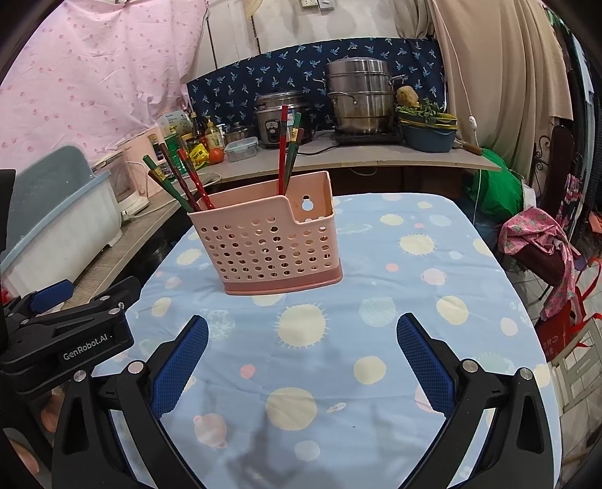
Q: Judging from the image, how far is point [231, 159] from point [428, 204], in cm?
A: about 80.6 centimeters
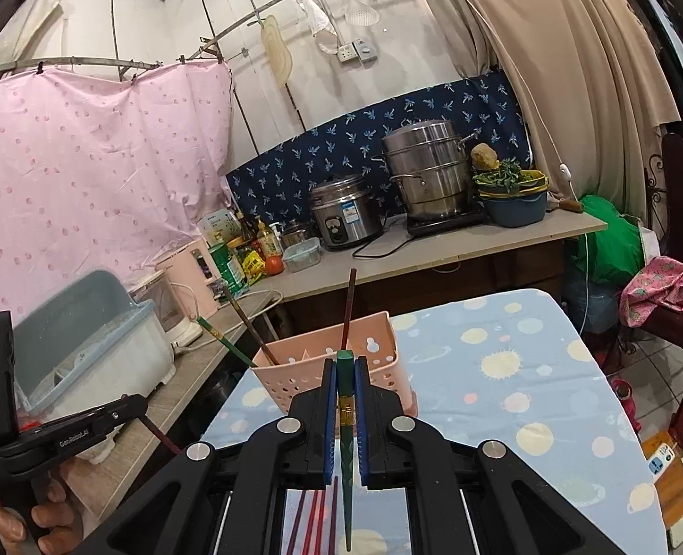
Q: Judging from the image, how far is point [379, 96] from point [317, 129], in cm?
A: about 34.2 centimeters
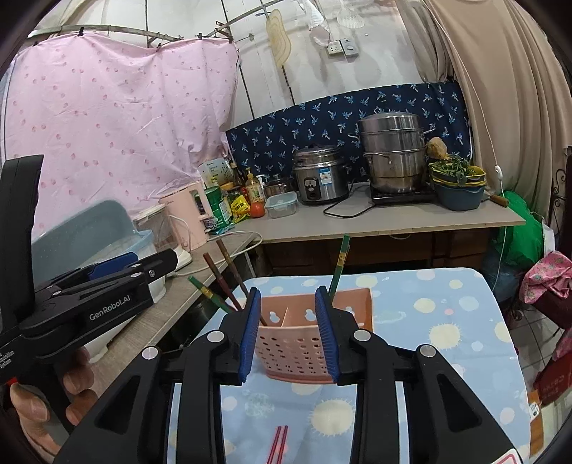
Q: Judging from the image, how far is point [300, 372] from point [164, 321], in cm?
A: about 34.3 centimeters
